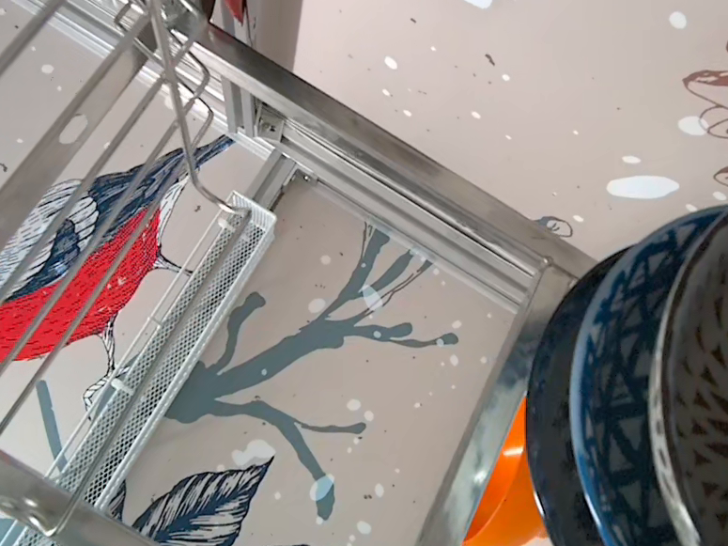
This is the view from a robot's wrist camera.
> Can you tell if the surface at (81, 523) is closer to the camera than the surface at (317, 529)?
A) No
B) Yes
B
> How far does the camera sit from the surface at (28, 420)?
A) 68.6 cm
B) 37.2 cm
A
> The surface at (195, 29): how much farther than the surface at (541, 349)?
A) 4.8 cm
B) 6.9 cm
B
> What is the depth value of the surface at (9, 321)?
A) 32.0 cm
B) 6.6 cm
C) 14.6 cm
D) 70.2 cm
D
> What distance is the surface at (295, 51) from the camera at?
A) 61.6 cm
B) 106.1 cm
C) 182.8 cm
A
